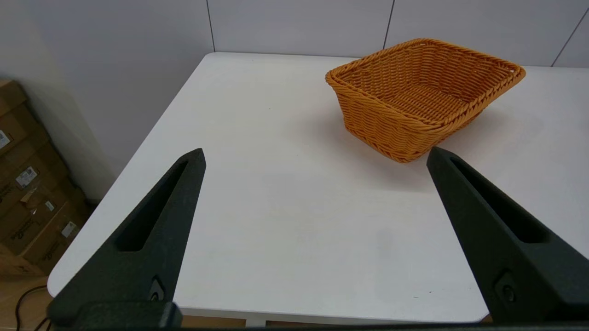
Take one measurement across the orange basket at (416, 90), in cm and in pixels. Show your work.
True size ~ 28.2 cm
Opposite edges: (345, 126), (503, 59)
Size in the image = sqrt((503 - 345)**2 + (126 - 59)**2) = 172 px
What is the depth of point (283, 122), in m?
0.495
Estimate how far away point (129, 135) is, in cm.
86.5
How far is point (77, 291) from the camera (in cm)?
6.2
